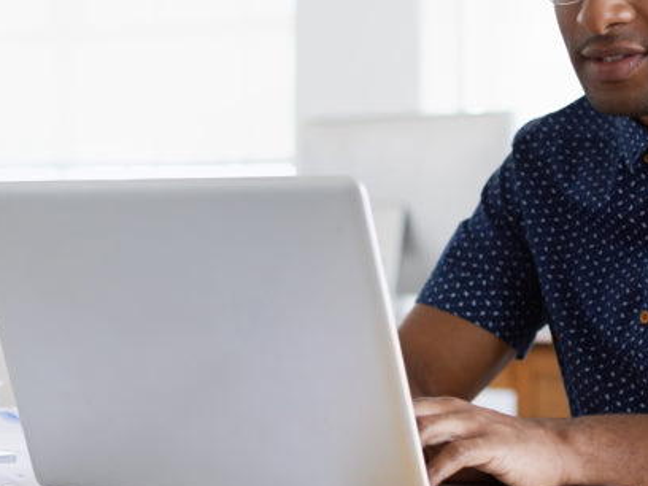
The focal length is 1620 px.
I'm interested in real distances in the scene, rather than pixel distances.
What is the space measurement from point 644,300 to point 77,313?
64cm

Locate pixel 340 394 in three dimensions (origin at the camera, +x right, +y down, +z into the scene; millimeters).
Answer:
(9, 84, 910)

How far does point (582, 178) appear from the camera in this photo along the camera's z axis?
5.09 ft

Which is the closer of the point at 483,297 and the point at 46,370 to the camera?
the point at 46,370

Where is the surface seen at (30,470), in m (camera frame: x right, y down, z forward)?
(-0.22, 0.17, 1.23)

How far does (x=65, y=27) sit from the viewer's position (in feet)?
18.1

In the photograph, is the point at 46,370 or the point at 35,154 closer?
the point at 46,370

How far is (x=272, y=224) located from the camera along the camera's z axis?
89cm

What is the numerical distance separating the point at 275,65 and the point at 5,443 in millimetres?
3837

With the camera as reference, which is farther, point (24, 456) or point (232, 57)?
point (232, 57)

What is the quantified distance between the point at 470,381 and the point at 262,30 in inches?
145

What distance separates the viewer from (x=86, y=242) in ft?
3.20

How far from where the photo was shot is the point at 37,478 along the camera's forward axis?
111 cm

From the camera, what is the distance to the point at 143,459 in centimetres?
103

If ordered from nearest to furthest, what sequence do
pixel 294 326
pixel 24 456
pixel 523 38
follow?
pixel 294 326 → pixel 24 456 → pixel 523 38

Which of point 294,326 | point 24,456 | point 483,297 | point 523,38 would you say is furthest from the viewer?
point 523,38

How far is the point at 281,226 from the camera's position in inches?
35.1

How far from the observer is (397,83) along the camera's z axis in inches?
188

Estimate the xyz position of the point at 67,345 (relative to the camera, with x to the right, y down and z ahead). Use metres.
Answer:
(-0.16, 0.07, 1.02)

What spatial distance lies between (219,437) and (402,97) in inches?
151

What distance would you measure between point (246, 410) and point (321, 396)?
0.06 m

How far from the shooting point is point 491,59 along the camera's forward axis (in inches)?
192

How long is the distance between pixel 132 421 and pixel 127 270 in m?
0.11
